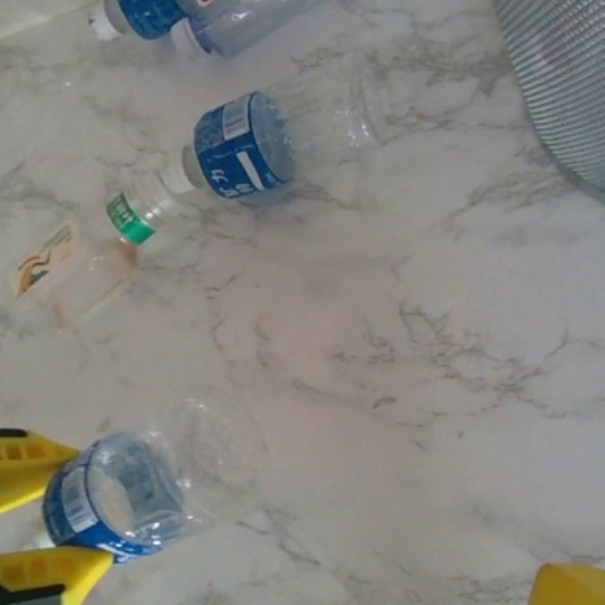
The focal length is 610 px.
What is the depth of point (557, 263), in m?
0.338
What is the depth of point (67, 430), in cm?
50.2
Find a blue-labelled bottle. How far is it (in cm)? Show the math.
Pixel: (285, 133)
Endpoints: (166, 184), (387, 94)
Apparent size = sqrt((387 - 166)^2 + (184 - 94)^2) = 239 px
Actual size: about 16.8 cm
Distance = focal length * actual size / apparent size = 610 * 16.8 / 239 = 42.9 cm
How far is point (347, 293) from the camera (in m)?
0.401
